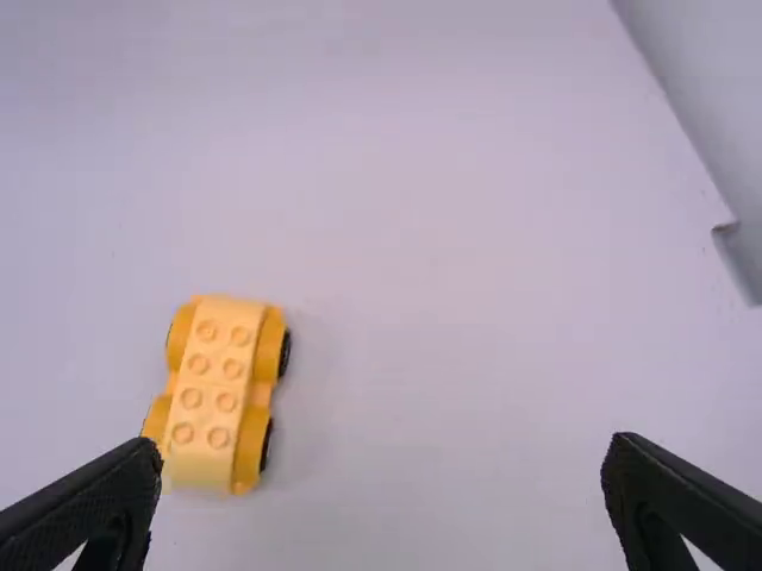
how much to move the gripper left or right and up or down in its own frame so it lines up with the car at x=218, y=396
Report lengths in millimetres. 77 mm to the left; 64 mm down
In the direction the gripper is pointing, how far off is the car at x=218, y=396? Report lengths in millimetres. 101 mm
